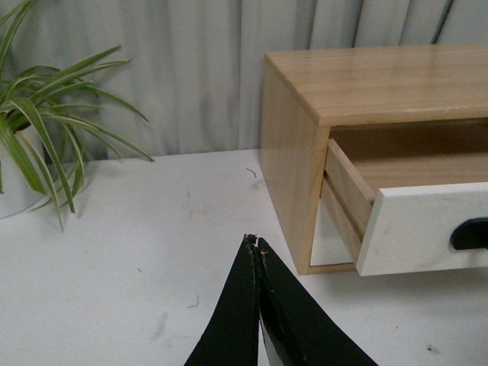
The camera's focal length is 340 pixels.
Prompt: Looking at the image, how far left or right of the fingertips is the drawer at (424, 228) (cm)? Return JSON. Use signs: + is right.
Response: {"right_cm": 14.2}

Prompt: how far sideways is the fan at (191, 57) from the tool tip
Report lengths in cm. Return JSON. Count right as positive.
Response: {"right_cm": null}

